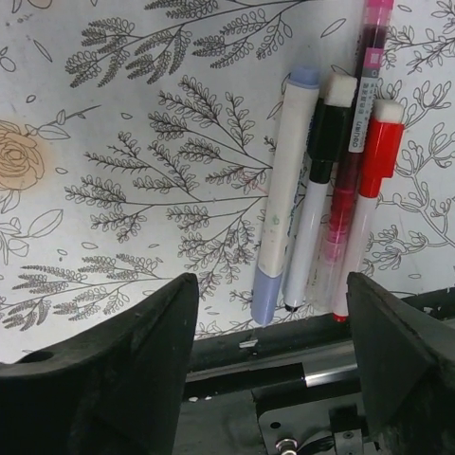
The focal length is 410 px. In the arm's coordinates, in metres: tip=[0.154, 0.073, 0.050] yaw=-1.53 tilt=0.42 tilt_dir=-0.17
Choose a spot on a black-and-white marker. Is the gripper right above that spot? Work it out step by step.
Black-and-white marker: at (320, 190)
Spot straight below the gripper: (264, 231)
Gap right in the image ≈ 0.025 m
Gap up in the image ≈ 0.020 m
Image right, in the arm's axes = (cos(yaw), sin(yaw)) = (cos(-1.53), sin(-1.53)) = (0.041, -0.999)
Image up, in the arm's axes = (-sin(yaw), cos(yaw)) = (0.999, 0.041)
Move = gap right × image right + gap up × image up = 0.025 × (0.041, -0.999) + 0.020 × (0.999, 0.041) = (0.021, -0.024) m
Goal = tip + move = (0.154, 0.073) + (0.021, -0.024) = (0.175, 0.049) m
Distance to move = √(0.021² + (-0.024)²) = 0.032 m
Lined up (within 0.02 m)? 0.032 ≥ 0.02, so no
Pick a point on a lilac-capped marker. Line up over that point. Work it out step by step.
Lilac-capped marker: at (281, 223)
Spot straight below the gripper: (264, 231)
Gap right in the image ≈ 0.007 m
Gap up in the image ≈ 0.006 m
Image right, in the arm's axes = (cos(yaw), sin(yaw)) = (cos(-1.53), sin(-1.53)) = (0.041, -0.999)
Image up, in the arm's axes = (-sin(yaw), cos(yaw)) = (0.999, 0.041)
Move = gap right × image right + gap up × image up = 0.007 × (0.041, -0.999) + 0.006 × (0.999, 0.041) = (0.006, -0.007) m
Goal = tip + move = (0.154, 0.073) + (0.006, -0.007) = (0.160, 0.066) m
Distance to move = √(0.006² + (-0.007)²) = 0.009 m
Lined up before the move (within 0.02 m)? 0.009 < 0.02, so yes
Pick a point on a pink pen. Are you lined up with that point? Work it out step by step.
Pink pen: at (354, 142)
Spot straight below the gripper: (264, 231)
Gap right in the image ≈ 0.038 m
Gap up in the image ≈ 0.040 m
Image right, in the arm's axes = (cos(yaw), sin(yaw)) = (cos(-1.53), sin(-1.53)) = (0.041, -0.999)
Image up, in the arm's axes = (-sin(yaw), cos(yaw)) = (0.999, 0.041)
Move = gap right × image right + gap up × image up = 0.038 × (0.041, -0.999) + 0.040 × (0.999, 0.041) = (0.042, -0.036) m
Goal = tip + move = (0.154, 0.073) + (0.042, -0.036) = (0.196, 0.037) m
Distance to move = √(0.042² + (-0.036)²) = 0.055 m
Lined up (within 0.02 m)? 0.055 ≥ 0.02, so no
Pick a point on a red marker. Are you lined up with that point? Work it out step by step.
Red marker: at (368, 199)
Spot straight below the gripper: (264, 231)
Gap right in the image ≈ 0.046 m
Gap up in the image ≈ 0.014 m
Image right, in the arm's axes = (cos(yaw), sin(yaw)) = (cos(-1.53), sin(-1.53)) = (0.041, -0.999)
Image up, in the arm's axes = (-sin(yaw), cos(yaw)) = (0.999, 0.041)
Move = gap right × image right + gap up × image up = 0.046 × (0.041, -0.999) + 0.014 × (0.999, 0.041) = (0.016, -0.045) m
Goal = tip + move = (0.154, 0.073) + (0.016, -0.045) = (0.170, 0.028) m
Distance to move = √(0.016² + (-0.045)²) = 0.048 m
Lined up (within 0.02 m)? 0.048 ≥ 0.02, so no
